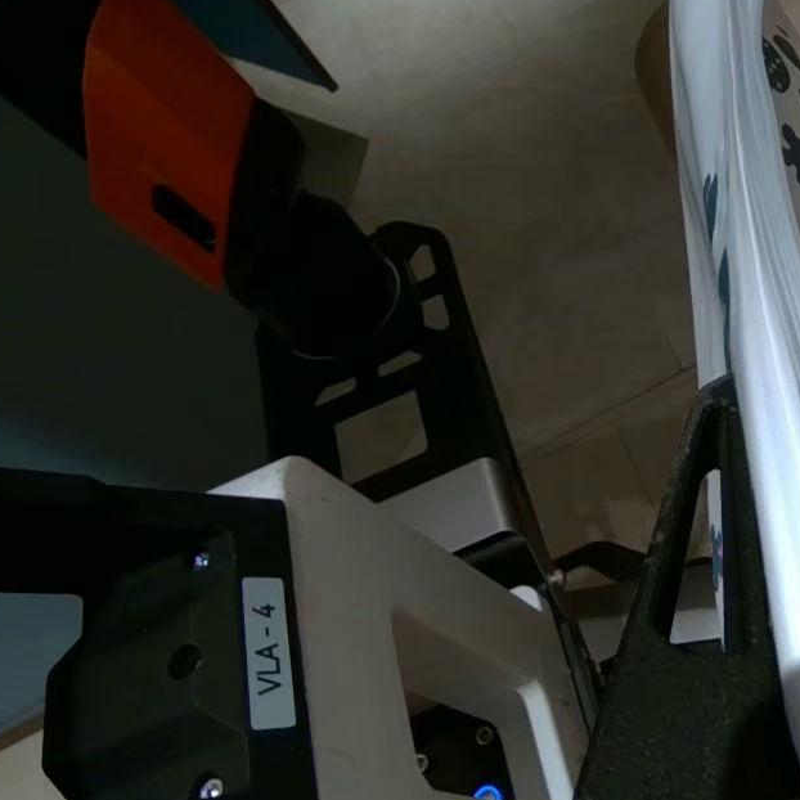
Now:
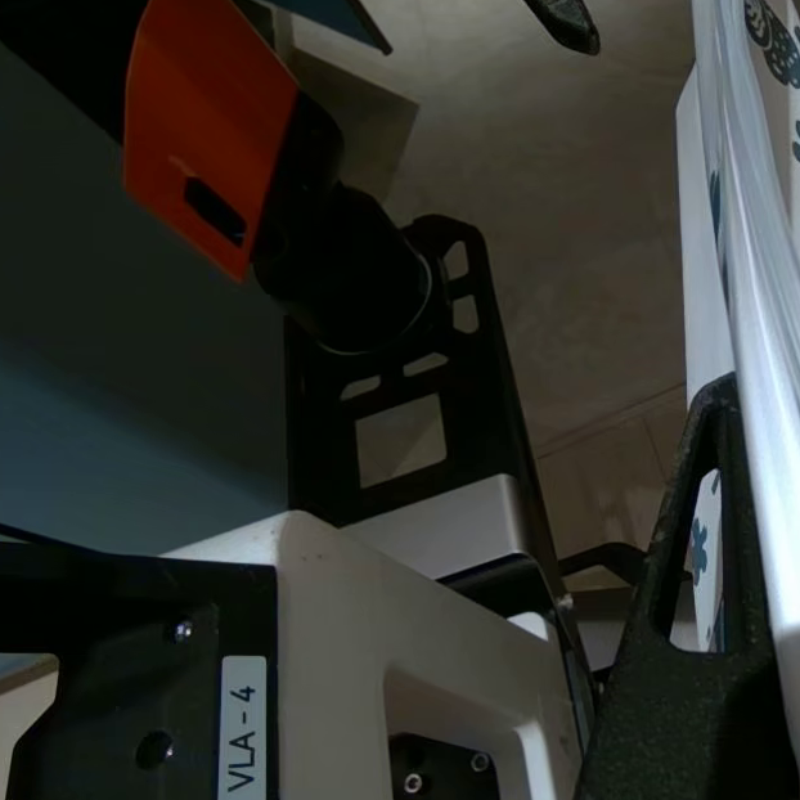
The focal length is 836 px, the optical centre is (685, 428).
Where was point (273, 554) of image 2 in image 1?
[280, 491]
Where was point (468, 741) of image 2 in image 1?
[473, 707]
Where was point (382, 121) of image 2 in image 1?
[334, 156]
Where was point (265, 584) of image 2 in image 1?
[275, 515]
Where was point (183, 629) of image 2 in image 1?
[201, 560]
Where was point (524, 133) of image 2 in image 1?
[475, 158]
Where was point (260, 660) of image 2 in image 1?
[277, 582]
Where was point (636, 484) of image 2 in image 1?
[612, 493]
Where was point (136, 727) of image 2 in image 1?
[166, 643]
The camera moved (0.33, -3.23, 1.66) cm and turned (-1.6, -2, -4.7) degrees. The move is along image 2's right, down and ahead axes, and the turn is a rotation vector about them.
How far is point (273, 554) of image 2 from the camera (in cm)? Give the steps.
In image 1: (280, 491)
Lens distortion: small
Corrected for the turn = (280, 491) rotated by (1.6, 2, 4.7) degrees = (313, 435)
Disparity in y = 435 - 554 = -119 px
Pixels from centre = 435 - 428 = 7 px
Depth = (focal length × move down - pixels from centre × move ahead) / disparity = (836 × (-3.23) - 7 × 1.66) / (-119) = (-2700.28 - 11.62) / (-119) = -2711.9 / (-119) = 22.8 cm
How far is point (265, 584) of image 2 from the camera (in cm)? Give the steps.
In image 1: (275, 515)
Lens distortion: small
Corrected for the turn = (275, 515) rotated by (1.6, 2, 4.7) degrees = (307, 458)
Disparity in y = 458 - 584 = -126 px
Pixels from centre = 458 - 428 = 30 px
Depth = (focal length × move down - pixels from centre × move ahead) / disparity = (836 × (-3.23) - 30 × 1.66) / (-126) = (-2700.28 - 49.8) / (-126) = -2750.08 / (-126) = 21.8 cm
